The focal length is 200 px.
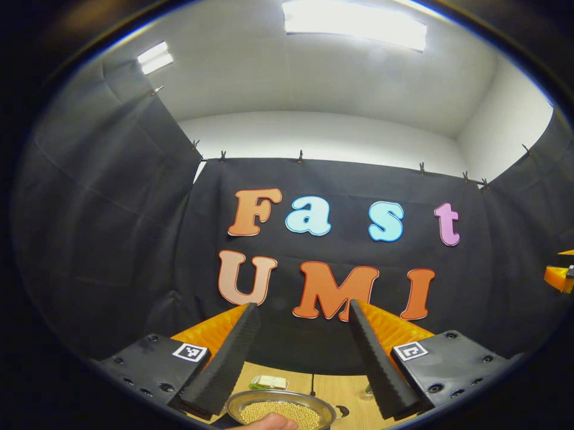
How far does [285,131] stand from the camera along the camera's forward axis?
2.058m

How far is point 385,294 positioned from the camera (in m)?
0.630

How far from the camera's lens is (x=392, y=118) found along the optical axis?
196.4 cm

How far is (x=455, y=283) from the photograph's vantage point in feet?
1.772

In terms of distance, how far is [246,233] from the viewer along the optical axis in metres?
0.891

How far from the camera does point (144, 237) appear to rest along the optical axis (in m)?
0.686

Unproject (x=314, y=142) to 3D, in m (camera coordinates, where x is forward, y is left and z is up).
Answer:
(1.911, -0.283, 0.888)

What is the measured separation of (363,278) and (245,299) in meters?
0.525

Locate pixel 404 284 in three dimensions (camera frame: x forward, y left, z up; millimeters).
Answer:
(622, -472, -323)

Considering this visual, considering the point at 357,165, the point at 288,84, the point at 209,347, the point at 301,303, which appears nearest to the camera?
the point at 209,347

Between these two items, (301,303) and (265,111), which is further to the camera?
(265,111)

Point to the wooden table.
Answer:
[335,388]

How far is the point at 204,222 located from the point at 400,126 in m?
2.405

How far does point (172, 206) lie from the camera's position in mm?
889

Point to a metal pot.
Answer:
(280, 411)

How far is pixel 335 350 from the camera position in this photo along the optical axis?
60.0cm

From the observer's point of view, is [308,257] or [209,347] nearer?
[209,347]

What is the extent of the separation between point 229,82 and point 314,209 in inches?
88.88

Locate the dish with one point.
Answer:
[268, 383]

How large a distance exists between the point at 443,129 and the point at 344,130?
1.396 metres
